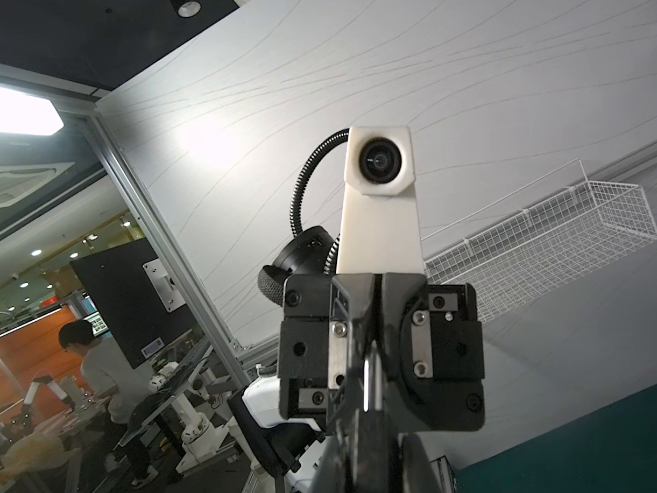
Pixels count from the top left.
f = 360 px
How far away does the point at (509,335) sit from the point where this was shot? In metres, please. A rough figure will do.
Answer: About 0.69 metres
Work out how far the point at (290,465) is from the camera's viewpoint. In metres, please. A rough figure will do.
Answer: About 0.47 metres
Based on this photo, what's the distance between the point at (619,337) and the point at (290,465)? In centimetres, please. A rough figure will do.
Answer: About 66 centimetres
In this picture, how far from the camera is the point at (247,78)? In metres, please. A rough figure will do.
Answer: About 0.68 metres
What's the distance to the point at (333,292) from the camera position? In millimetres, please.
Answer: About 176 millimetres
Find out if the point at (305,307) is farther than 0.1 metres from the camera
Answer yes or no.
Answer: Yes
